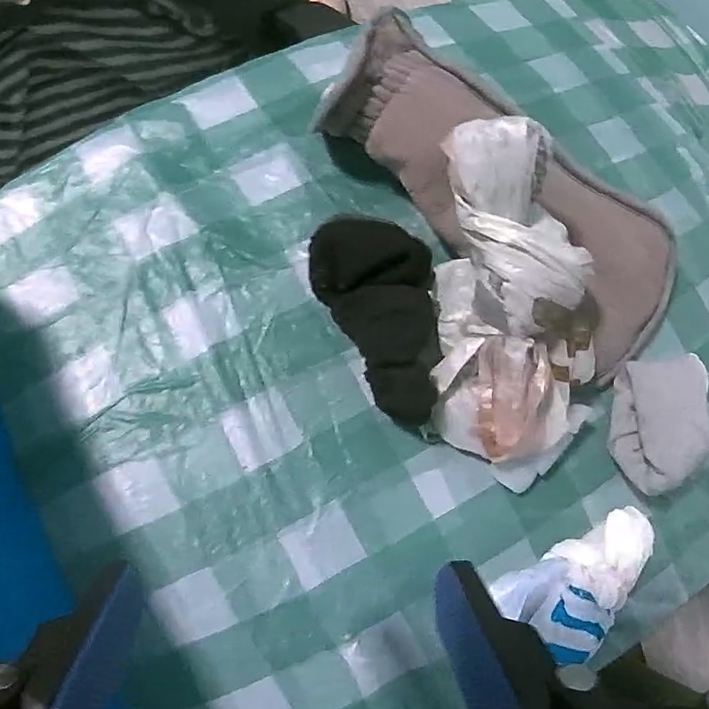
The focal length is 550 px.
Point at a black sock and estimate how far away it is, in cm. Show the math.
Pixel: (369, 273)
Edges: (366, 219), (382, 411)
Size in pixels = sqrt((382 - 366)^2 + (411 - 219)^2) = 193 px
Real size: about 8.2 cm
Depth = focal length * real size / size in pixels = 550 * 8.2 / 193 = 23.4 cm
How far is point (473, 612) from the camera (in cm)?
9.4
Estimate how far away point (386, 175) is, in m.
0.264
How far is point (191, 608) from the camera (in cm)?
24.1
